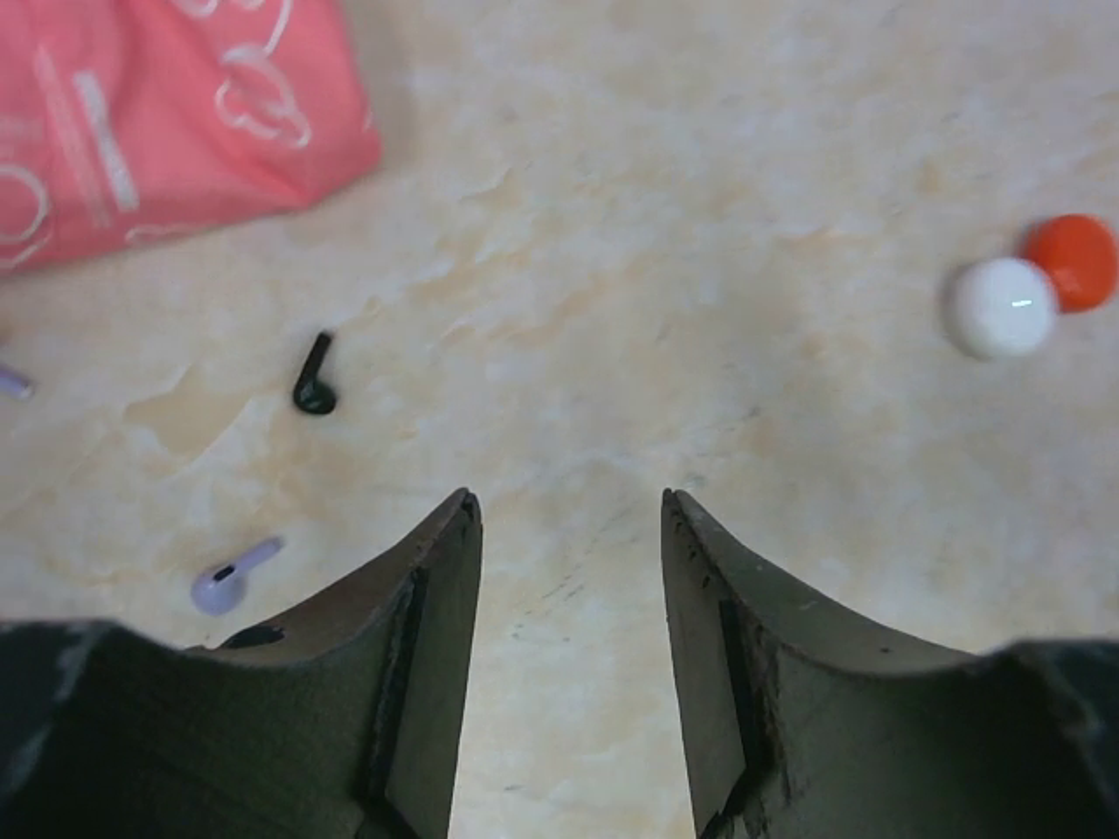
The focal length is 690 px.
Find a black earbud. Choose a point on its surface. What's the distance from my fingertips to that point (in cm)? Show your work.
Where the fingertips would meet: at (572, 508), depth ~ 14.9 cm
Black earbud: at (313, 378), depth ~ 25.3 cm
Ahead = object depth - fingertip depth = 25.3 - 14.9 = 10.4 cm
Right of the fingertips ~ -9.6 cm
Down from the fingertips ~ -3.5 cm
Straight-line distance = sqrt(ahead**2 + right**2 + down**2) = sqrt(10.4**2 + (-9.6)**2 + (-3.5)**2) = 14.6 cm
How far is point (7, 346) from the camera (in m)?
0.240
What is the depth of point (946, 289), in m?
0.333
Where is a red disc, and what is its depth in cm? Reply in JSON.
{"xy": [1070, 259], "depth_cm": 32.8}
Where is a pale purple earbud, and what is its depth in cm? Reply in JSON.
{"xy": [235, 577], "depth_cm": 24.0}
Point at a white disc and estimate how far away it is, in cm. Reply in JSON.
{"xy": [1004, 308], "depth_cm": 31.5}
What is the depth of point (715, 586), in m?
0.094
